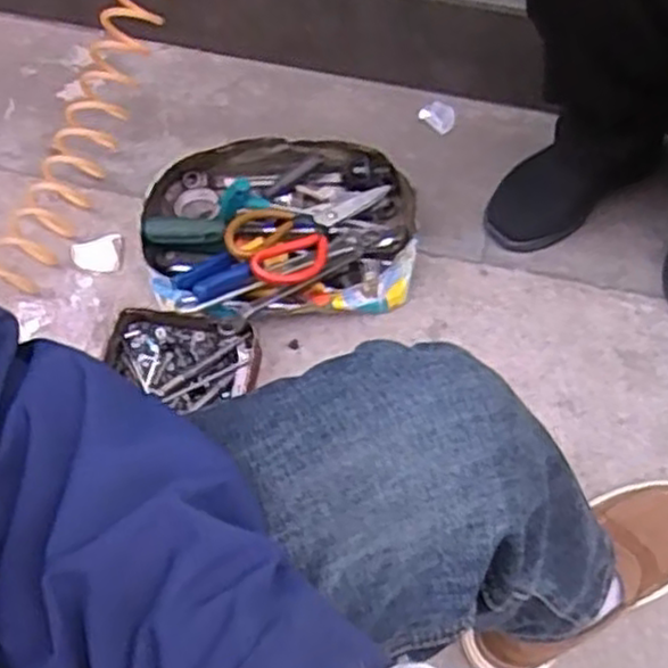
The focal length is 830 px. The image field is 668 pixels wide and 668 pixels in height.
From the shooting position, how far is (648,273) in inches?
37.97

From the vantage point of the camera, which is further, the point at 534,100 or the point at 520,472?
the point at 534,100

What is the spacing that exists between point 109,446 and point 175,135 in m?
0.840

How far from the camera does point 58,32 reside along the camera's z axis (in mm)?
1206

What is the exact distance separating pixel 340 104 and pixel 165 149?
0.239 metres

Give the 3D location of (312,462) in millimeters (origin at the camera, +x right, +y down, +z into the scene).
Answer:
(-9, 56, 367)

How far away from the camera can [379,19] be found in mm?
1040

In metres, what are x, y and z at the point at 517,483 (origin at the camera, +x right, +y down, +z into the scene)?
(0.084, 0.068, 0.377)

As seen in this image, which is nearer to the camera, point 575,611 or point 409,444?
point 409,444

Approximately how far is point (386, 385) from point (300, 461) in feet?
0.167

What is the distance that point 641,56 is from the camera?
0.739 metres

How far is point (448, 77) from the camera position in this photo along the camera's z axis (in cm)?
111.6

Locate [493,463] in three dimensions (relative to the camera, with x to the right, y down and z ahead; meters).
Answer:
(0.070, 0.057, 0.366)

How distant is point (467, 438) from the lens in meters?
0.362

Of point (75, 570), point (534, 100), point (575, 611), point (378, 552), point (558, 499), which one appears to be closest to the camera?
point (75, 570)

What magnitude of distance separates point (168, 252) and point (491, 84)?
0.486 metres

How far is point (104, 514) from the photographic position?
312 mm

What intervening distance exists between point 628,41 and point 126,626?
65.2 cm

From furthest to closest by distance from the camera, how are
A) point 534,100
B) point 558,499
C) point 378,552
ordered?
1. point 534,100
2. point 558,499
3. point 378,552

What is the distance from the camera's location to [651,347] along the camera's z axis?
92.2 centimetres

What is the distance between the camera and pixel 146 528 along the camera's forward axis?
1.006 ft

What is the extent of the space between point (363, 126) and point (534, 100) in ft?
0.761

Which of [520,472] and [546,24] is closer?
[520,472]
